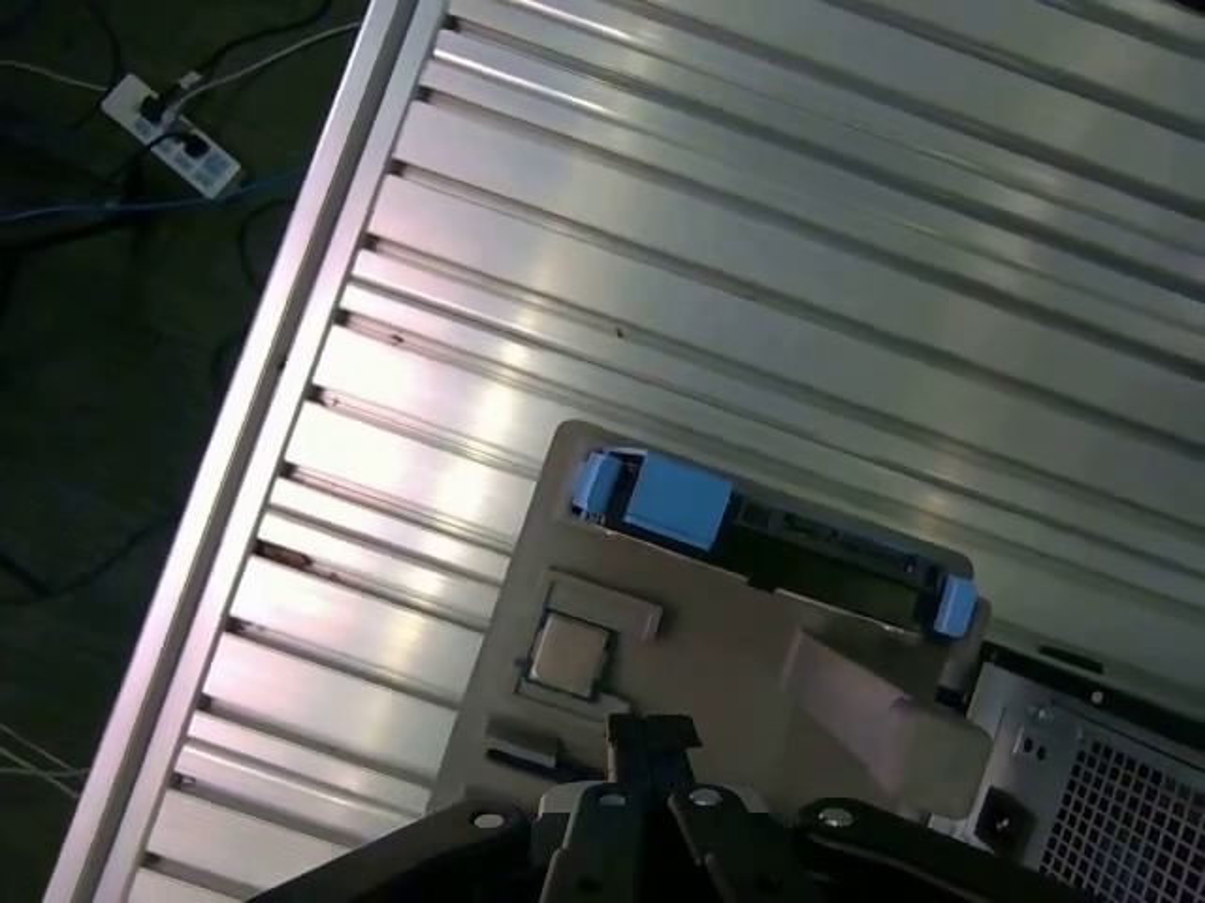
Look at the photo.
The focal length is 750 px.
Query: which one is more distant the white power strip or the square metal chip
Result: The white power strip is more distant.
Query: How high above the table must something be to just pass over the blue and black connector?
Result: Its top is 16.6 cm up.
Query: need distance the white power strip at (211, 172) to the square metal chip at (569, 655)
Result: My estimate is 116.1 cm.
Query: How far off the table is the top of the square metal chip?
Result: Its top is 2.0 cm up.
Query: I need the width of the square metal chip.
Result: 3.3 cm or so.
